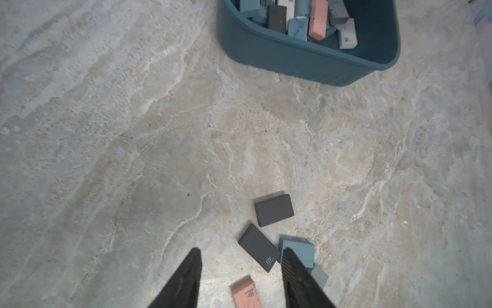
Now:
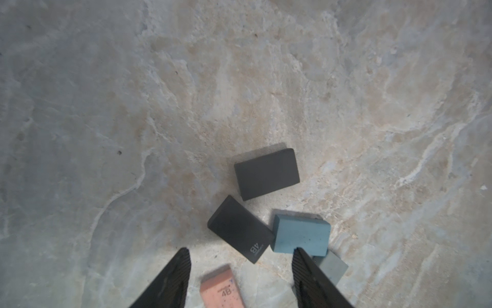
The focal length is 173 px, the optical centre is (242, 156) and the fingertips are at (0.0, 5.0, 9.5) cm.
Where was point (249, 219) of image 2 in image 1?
[264, 240]
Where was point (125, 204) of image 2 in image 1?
[188, 229]
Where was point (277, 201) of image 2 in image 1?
[280, 228]
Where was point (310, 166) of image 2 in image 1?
[299, 206]
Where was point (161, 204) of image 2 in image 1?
[209, 229]
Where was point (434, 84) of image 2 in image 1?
[364, 158]
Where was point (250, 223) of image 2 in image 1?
[265, 243]
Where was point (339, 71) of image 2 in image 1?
[311, 150]
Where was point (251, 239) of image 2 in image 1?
[266, 253]
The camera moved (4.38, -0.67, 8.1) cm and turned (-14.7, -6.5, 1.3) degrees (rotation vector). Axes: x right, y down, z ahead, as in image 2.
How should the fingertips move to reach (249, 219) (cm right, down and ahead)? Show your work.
In image 1: (264, 240)
Lens distortion: small
Corrected for the turn = (264, 240) rotated by (14.7, 6.5, -1.3) degrees = (283, 191)
Disparity in x = 283 - 249 = 34 px
Pixels from centre = 283 - 242 = 41 px
Depth = (focal length * move right - pixels from centre * move ahead) / disparity = (173 * 4.38 - 41 * 8.1) / 34 = (757.74 - 332.1) / 34 = 425.64 / 34 = 12.5 cm
Right of the camera ~ 0.5 cm
Down from the camera ~ 4.3 cm
From the fingertips = (right, down, depth) - fingertips = (0.5, 4.3, 12.5) - (0.0, 5.0, 9.5) = (0.5, -0.7, 3.0) cm
If I closed now, would that point be between the fingertips? no
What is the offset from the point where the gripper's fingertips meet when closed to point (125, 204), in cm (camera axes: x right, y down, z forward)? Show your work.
In image 1: (188, 229)
Lens distortion: small
Corrected for the turn = (188, 229) rotated by (14.7, 6.5, -1.3) degrees = (213, 180)
Disparity in x = 213 - 125 = 88 px
Pixels from centre = 213 - 242 = -29 px
Depth = (focal length * move right - pixels from centre * move ahead) / disparity = (173 * 4.38 - (-29) * 8.1) / 88 = (757.74 - (-234.9)) / 88 = 992.64 / 88 = 11.3 cm
Right of the camera ~ -7.6 cm
Down from the camera ~ 2.9 cm
From the fingertips = (right, down, depth) - fingertips = (-7.6, 2.9, 11.3) - (0.0, 5.0, 9.5) = (-7.6, -2.1, 1.8) cm
If I closed now, would that point be between the fingertips? no
